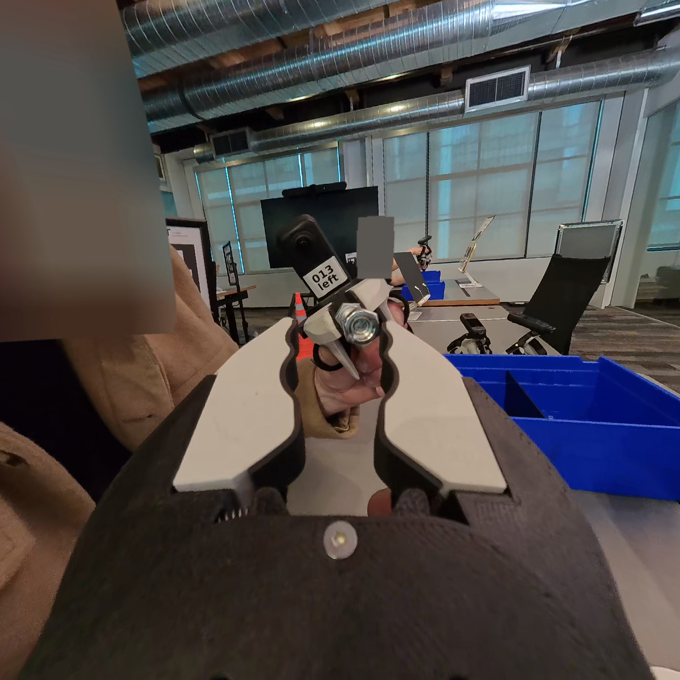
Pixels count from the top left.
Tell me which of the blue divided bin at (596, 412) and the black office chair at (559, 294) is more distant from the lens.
The black office chair is the more distant one.
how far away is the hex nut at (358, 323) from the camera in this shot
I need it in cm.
About 14.8 cm from the camera.
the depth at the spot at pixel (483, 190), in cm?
About 447.2 cm from the camera.
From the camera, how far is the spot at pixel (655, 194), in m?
The spot at pixel (655, 194) sits about 3.712 m away.
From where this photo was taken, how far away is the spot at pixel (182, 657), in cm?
3.8 cm.
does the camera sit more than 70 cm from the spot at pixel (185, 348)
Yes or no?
No
